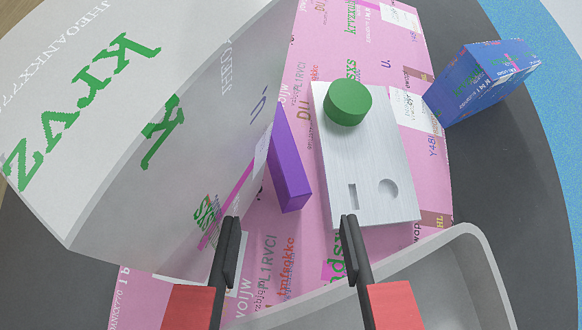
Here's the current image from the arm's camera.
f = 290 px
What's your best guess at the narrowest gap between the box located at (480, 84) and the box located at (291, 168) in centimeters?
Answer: 15.0 centimeters.
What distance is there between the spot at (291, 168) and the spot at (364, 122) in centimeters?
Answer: 8.2 centimeters.
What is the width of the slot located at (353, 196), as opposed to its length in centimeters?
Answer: 0.5 centimeters.
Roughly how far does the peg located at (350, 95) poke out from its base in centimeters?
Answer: 1.6 centimeters.
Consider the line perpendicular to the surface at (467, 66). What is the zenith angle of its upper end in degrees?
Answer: 90°.
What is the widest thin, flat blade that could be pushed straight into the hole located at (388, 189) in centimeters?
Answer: 1.7 centimeters.
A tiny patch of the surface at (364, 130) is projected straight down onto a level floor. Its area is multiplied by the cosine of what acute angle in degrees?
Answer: 0°.
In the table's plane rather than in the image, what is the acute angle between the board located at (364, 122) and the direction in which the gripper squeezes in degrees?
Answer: 86°.
